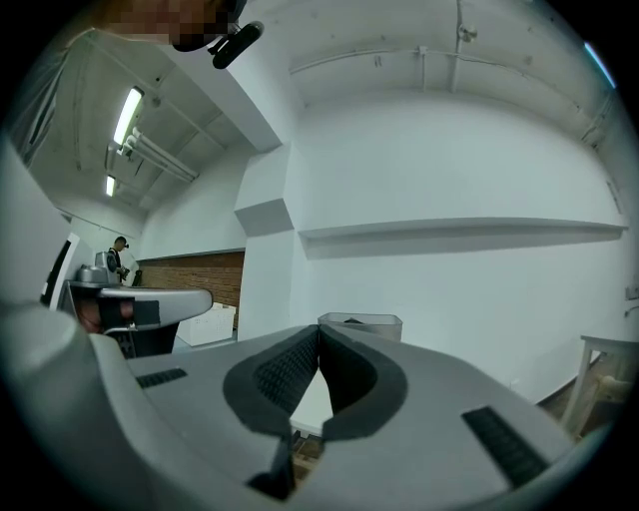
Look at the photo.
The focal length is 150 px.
* **nearer of pixel 194,251 and pixel 240,197:** Pixel 240,197
* **pixel 268,258 depth from viewpoint:** 36.0 inches
* **pixel 183,262/pixel 354,128 closer to camera:** Pixel 354,128
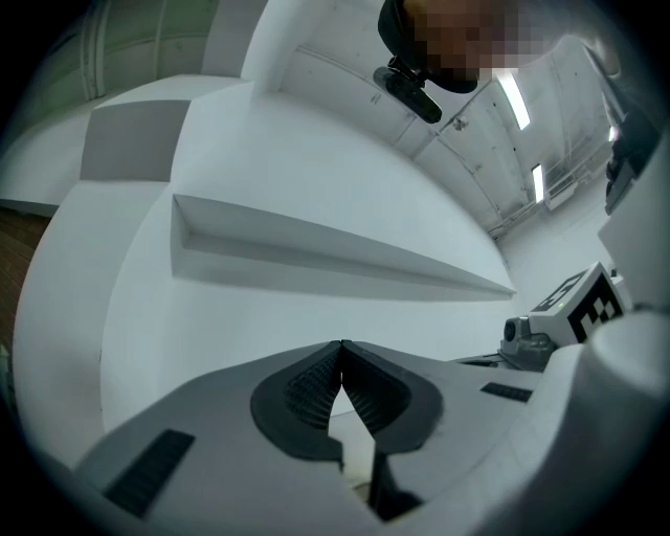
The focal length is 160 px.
* **nearer of pixel 327,199 and pixel 201,268:** Pixel 201,268
* **the white wall at 315,169 depth from viewpoint:** 21.3 inches
* **pixel 396,276/pixel 303,188 closer to camera:** Pixel 303,188
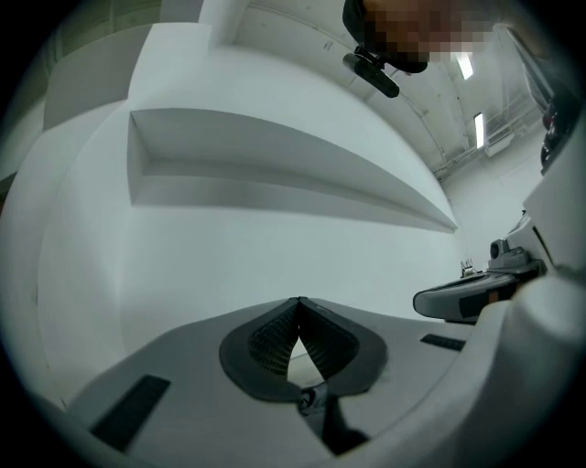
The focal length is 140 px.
* **nearer of pixel 294,122 and the ledge at 276,156:** Pixel 294,122
* **pixel 393,172 depth from viewpoint:** 18.9 inches
* **pixel 289,177/pixel 276,217 closer to camera:** Pixel 276,217
